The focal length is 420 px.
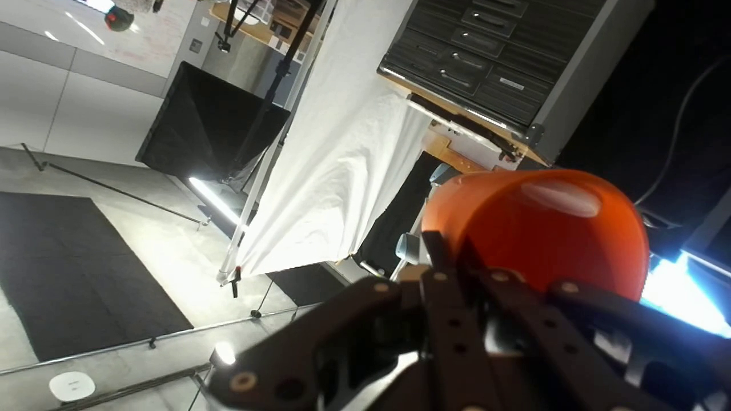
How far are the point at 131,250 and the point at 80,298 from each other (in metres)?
0.758

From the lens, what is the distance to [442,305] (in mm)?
104

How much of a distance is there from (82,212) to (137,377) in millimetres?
1857

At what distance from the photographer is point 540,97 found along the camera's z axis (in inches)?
50.34

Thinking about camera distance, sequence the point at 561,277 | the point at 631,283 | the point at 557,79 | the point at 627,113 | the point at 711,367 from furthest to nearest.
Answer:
1. the point at 627,113
2. the point at 557,79
3. the point at 561,277
4. the point at 631,283
5. the point at 711,367

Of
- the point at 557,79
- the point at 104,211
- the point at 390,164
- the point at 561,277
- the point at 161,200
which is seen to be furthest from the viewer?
the point at 161,200

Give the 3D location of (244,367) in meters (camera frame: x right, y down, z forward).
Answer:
(-0.026, 0.034, 0.088)

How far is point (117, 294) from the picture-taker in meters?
3.276

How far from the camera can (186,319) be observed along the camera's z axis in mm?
3422

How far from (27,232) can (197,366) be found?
5.752 feet

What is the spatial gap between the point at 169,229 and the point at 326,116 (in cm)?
322.3

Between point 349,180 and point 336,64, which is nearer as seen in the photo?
point 336,64

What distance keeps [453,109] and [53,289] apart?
312.5 cm

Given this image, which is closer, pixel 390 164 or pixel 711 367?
pixel 711 367

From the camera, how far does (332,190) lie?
2.041 meters

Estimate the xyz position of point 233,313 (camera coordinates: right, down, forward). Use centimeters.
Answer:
(-120.2, 94.6, 378.1)

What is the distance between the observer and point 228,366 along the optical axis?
89 mm

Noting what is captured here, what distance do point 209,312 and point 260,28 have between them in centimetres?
242.3

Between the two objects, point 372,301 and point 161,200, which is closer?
point 372,301

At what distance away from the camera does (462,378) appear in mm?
77

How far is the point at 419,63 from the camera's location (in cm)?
152.9

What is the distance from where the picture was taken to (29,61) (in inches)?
151.81

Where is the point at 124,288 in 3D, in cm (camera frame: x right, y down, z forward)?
(-193.7, 64.2, 335.3)
